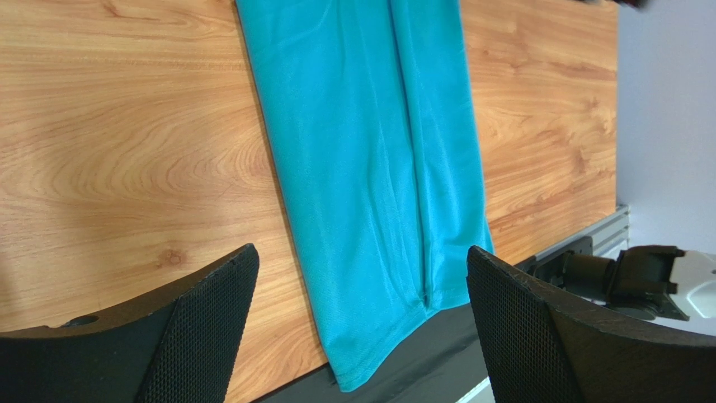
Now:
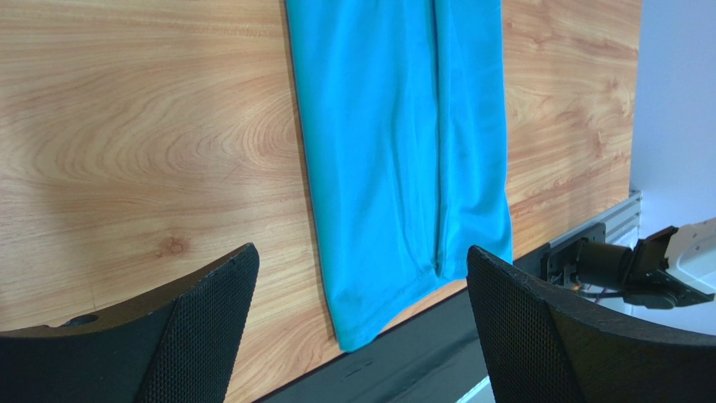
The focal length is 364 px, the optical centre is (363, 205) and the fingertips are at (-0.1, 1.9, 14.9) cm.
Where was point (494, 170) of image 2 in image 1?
[472, 202]
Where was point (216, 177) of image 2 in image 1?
[211, 195]
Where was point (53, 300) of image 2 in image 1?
[64, 305]
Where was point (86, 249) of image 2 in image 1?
[95, 260]
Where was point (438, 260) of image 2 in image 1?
[425, 293]
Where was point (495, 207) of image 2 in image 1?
[476, 235]
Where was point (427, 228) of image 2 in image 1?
[412, 264]
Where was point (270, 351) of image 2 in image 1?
[261, 356]
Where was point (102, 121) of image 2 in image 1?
[111, 147]
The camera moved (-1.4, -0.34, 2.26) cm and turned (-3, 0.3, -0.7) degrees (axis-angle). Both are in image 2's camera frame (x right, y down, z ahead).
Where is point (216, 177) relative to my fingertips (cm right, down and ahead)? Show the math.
In image 1: (211, 195)
Lens distortion: small
With the camera's turn undone = (211, 195) rotated by (3, -0.3, 0.7) degrees = (209, 174)
Shift in x = 209 - 216 = -7 px, too small to triangulate
Estimated depth ~ 20.9 cm
Right of the camera = (x - centre x) * depth / focal length = (216 - 363) * 20.9 / 364 = -8.4 cm
Down from the camera = (y - centre y) * depth / focal length = (177 - 205) * 20.9 / 364 = -1.6 cm
From the fingertips = (right, down, depth) - fingertips = (-8.4, -1.6, 20.9) - (-0.1, 1.9, 14.9) = (-8.3, -3.5, 6.0) cm
Is that point where the fingertips would close? no
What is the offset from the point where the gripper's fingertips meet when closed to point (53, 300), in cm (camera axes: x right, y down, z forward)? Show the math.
In image 1: (64, 305)
Lens distortion: small
With the camera's turn undone = (64, 305) rotated by (3, -0.3, 0.7) degrees = (64, 282)
Shift in y = 282 - 300 = -18 px
Pixels from centre = 282 - 205 = 77 px
Depth = (focal length * move down - pixels from centre * move ahead) / shift = (364 * (-0.34) - 77 * 2.26) / (-18) = (-123.76 - 174.02) / (-18) = -297.78 / (-18) = 16.5 cm
Right of the camera ~ -14.2 cm
Down from the camera ~ 4.4 cm
From the fingertips = (right, down, depth) - fingertips = (-14.2, 4.4, 16.5) - (-0.1, 1.9, 14.9) = (-14.1, 2.5, 1.6) cm
Is that point where the fingertips would close? no
